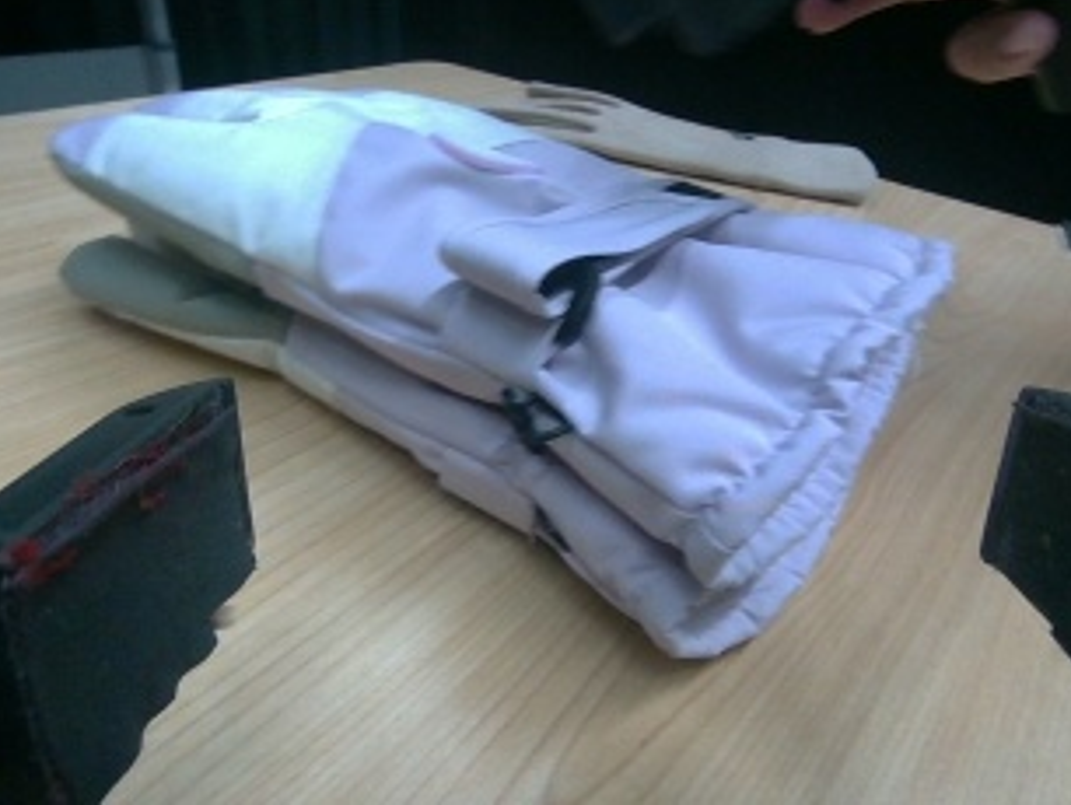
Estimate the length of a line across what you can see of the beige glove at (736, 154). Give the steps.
Real span ≈ 23.6 cm
Endpoints: (493, 102), (872, 184)
Span in pixels = √((872 - 493)² + (184 - 102)²) = 388 px
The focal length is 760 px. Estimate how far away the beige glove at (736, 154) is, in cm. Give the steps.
Distance = focal length · real span / span in pixels = 760 · 23.6 / 388 = 46.2 cm
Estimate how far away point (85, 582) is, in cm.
6.0
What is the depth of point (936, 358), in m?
0.276
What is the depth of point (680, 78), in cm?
62.8
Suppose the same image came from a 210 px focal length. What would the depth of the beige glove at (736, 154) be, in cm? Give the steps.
Distance = focal length · real span / span in pixels = 210 · 23.6 / 388 = 12.8 cm
